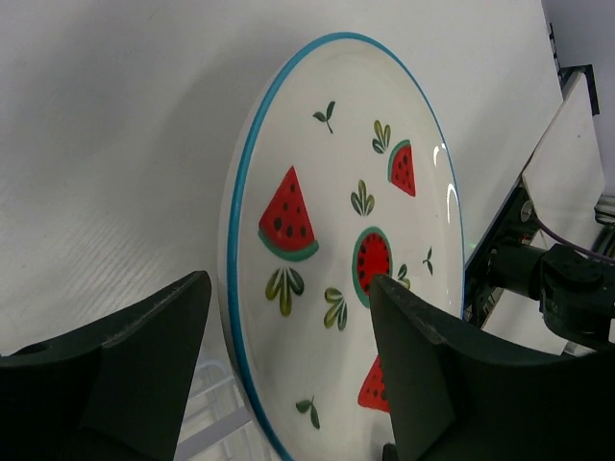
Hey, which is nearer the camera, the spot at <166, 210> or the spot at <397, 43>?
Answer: Closer: the spot at <166, 210>
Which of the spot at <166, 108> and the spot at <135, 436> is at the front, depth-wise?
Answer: I'd say the spot at <135, 436>.
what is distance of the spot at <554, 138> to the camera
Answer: Its depth is about 0.511 metres.
